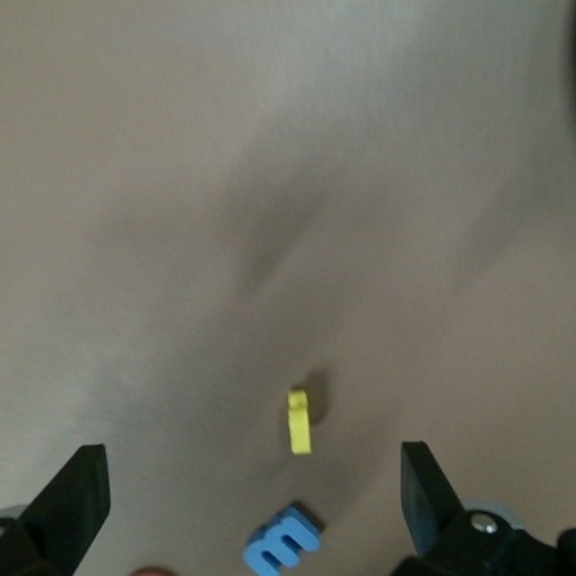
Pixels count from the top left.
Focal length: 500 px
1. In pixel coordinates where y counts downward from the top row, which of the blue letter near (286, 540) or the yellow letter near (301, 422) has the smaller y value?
the yellow letter
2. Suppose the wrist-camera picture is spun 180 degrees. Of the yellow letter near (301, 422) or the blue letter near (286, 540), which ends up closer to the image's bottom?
the yellow letter
